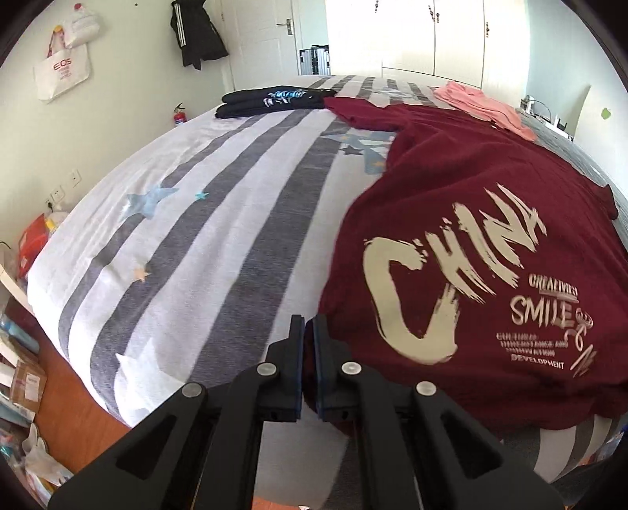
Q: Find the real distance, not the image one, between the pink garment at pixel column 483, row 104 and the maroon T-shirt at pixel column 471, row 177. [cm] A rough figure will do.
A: Around 63 centimetres, point to point.
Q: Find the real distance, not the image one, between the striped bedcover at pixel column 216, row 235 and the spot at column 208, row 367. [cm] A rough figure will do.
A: Around 12 centimetres, point to point.
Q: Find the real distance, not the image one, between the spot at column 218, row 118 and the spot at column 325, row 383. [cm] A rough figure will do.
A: Around 65 centimetres, point to point.
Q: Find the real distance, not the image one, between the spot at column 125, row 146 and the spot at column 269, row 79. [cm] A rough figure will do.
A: Around 161 centimetres, point to point.
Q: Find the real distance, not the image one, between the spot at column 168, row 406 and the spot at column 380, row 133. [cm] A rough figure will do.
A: Around 42 centimetres, point to point.
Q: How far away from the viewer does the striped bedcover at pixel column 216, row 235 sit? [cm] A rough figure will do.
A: Estimated at 21 centimetres.
